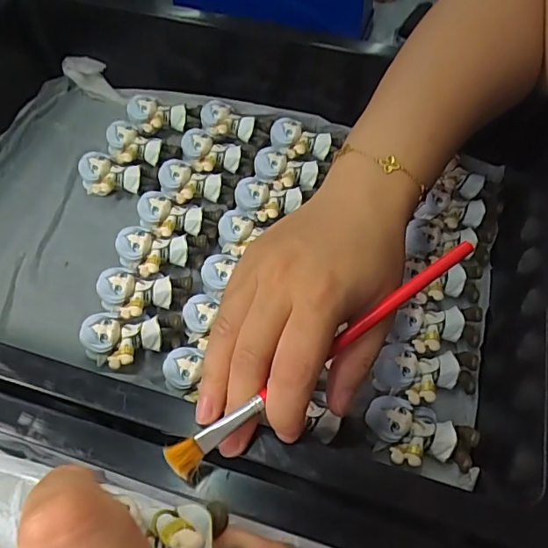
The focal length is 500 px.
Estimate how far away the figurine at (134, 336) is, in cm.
32.4
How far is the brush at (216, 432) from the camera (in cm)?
21.6
